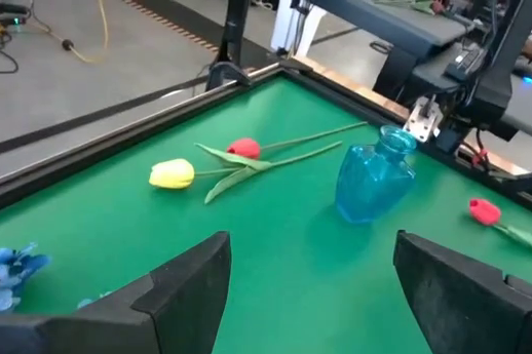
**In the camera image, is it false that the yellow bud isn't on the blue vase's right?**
No.

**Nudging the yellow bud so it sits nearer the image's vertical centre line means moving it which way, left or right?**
Right.

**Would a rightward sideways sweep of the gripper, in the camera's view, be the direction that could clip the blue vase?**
Yes.

